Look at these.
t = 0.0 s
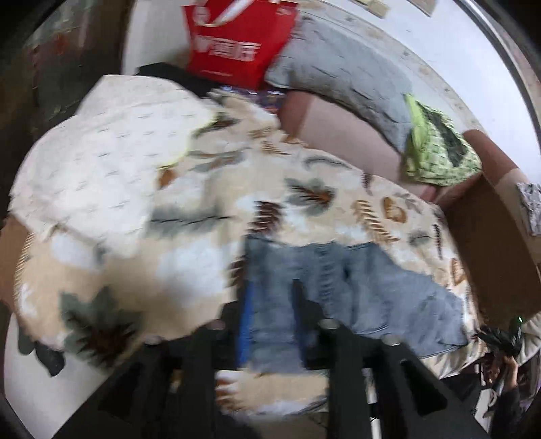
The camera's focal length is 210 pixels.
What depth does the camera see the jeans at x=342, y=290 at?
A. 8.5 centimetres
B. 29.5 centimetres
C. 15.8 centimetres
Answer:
B
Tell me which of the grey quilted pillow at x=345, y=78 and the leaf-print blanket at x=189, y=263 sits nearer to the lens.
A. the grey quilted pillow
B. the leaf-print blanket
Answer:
B
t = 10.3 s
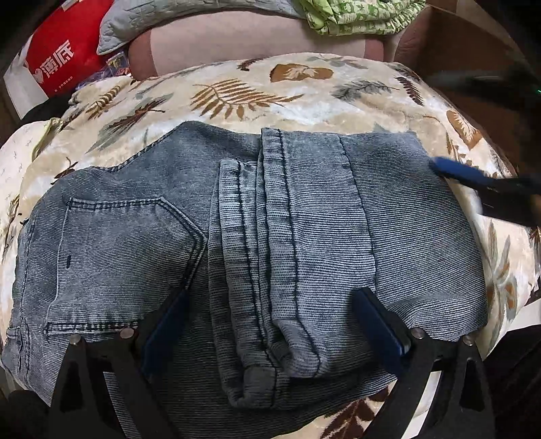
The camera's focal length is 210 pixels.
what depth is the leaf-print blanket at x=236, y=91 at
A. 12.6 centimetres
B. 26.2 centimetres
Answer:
B
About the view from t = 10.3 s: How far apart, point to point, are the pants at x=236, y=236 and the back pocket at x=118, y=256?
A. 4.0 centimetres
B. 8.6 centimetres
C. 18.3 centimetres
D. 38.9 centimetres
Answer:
B
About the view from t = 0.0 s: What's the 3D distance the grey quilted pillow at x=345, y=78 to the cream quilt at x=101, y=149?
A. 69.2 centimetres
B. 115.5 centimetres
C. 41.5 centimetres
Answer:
A
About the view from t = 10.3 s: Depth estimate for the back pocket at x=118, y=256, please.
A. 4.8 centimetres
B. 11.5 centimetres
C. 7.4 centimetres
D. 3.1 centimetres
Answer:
B
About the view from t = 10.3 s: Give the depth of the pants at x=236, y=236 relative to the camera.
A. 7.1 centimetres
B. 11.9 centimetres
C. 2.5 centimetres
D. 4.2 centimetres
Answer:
B
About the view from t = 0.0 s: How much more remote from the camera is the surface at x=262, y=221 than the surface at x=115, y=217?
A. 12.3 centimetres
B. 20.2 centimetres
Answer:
A
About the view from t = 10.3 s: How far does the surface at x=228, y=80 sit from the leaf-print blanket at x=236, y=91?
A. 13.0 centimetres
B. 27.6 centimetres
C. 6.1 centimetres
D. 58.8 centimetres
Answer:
C
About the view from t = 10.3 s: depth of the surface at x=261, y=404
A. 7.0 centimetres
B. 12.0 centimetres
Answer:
A
